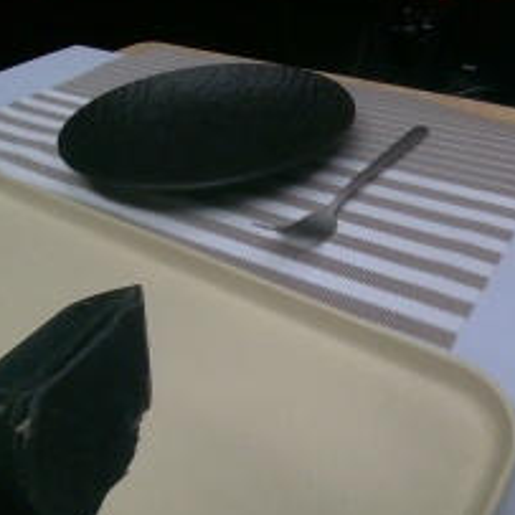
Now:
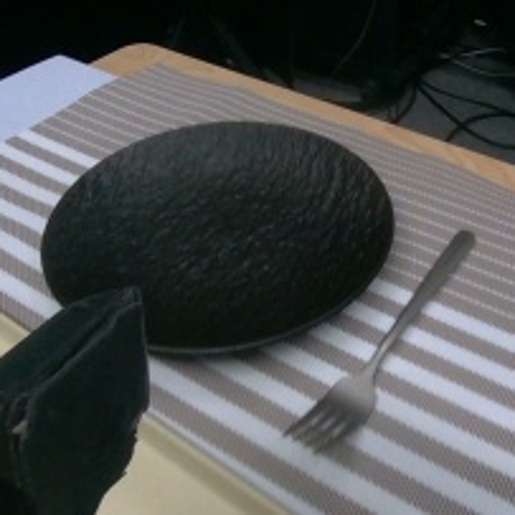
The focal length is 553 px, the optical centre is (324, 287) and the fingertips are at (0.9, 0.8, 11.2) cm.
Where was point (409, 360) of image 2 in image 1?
[368, 203]
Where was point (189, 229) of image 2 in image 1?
[182, 133]
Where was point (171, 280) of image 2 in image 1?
[166, 161]
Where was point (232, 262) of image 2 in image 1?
[217, 151]
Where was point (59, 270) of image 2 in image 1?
[73, 153]
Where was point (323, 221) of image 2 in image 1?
[296, 120]
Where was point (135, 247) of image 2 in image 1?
[137, 144]
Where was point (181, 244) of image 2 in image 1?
[175, 142]
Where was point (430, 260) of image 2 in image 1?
[386, 145]
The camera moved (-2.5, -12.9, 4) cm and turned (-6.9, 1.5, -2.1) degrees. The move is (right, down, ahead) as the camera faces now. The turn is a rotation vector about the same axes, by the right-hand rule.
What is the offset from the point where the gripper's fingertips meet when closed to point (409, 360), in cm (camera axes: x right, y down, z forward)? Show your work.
Match in image 1: (368, 203)
Lens distortion: small
Corrected for the turn = (368, 203) rotated by (6.9, -1.5, 2.1) degrees = (359, 135)
Parallax in y = 135 - 360 = -225 px
Pixels from centre = 135 - 287 = -152 px
Depth = (focal length × move down - pixels from centre × move ahead) / parallax = (553 × (-12.9) - (-152) × 4) / (-225) = (-7133.7 - (-608)) / (-225) = -6525.7 / (-225) = 29.0 cm
Right of the camera = (x - centre x) × depth / focal length = (409 - 324) × 29.0 / 553 = 4.5 cm
Down from the camera = (y - centre y) × depth / focal length = (360 - 287) × 29.0 / 553 = 3.8 cm
From the fingertips = (right, down, depth) - fingertips = (4.5, 3.8, 29.0) - (0.9, 0.8, 11.2) = (3.6, 3.0, 17.8) cm
Is that point where the fingertips would close? no
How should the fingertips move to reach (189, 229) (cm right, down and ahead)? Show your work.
Match in image 1: (182, 133)
Lens distortion: small
Corrected for the turn = (182, 133) rotated by (6.9, -1.5, 2.1) degrees = (167, 51)
Parallax in y = 51 - 229 = -178 px
Pixels from centre = 51 - 287 = -236 px
Depth = (focal length × move down - pixels from centre × move ahead) / parallax = (553 × (-12.9) - (-236) × 4) / (-178) = (-7133.7 - (-944)) / (-178) = -6189.7 / (-178) = 34.8 cm
Right of the camera = (x - centre x) × depth / focal length = (189 - 324) × 34.8 / 553 = -8.5 cm
Down from the camera = (y - centre y) × depth / focal length = (229 - 287) × 34.8 / 553 = -3.6 cm
From the fingertips = (right, down, depth) - fingertips = (-8.5, -3.6, 34.8) - (0.9, 0.8, 11.2) = (-9.4, -4.4, 23.6) cm
Is that point where the fingertips would close? no
